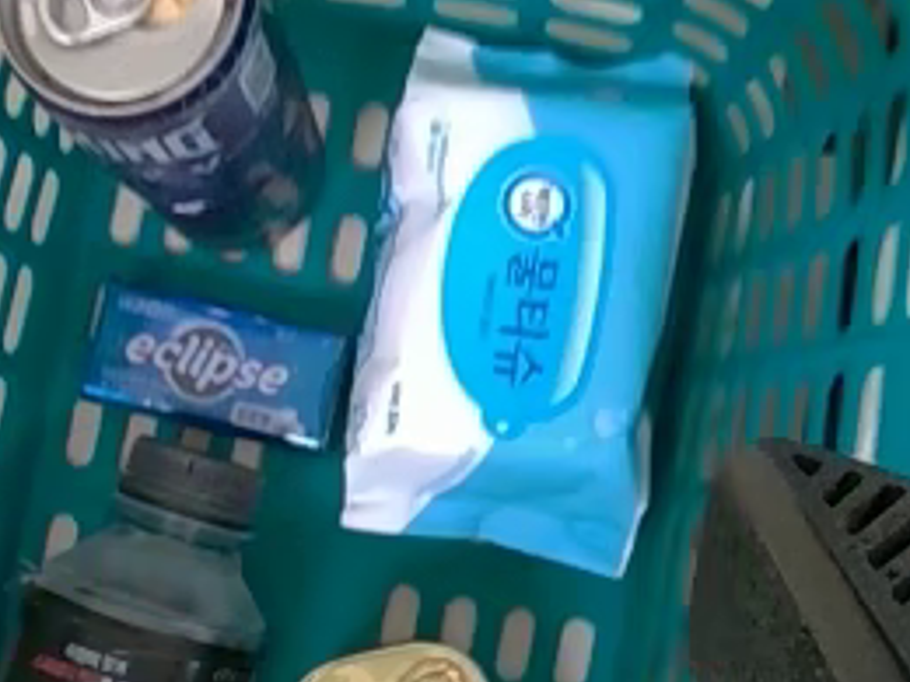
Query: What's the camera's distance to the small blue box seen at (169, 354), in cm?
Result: About 41.1 cm.
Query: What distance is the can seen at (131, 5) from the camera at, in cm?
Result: About 28.5 cm.
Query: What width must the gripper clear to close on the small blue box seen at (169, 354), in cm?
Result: About 3.5 cm.
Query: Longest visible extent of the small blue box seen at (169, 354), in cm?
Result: About 7.6 cm.
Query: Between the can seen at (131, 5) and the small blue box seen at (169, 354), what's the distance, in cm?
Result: About 14.5 cm.
